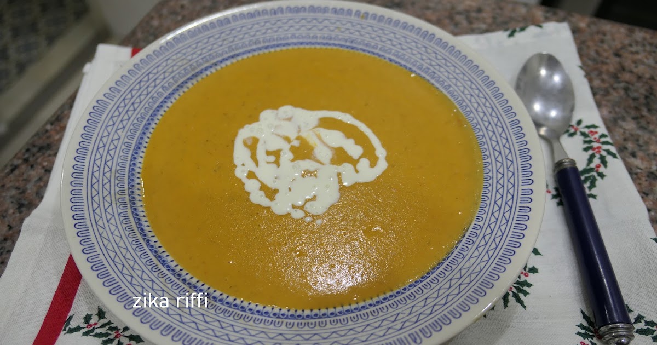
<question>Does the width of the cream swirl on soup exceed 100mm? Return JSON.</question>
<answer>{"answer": false}</answer>
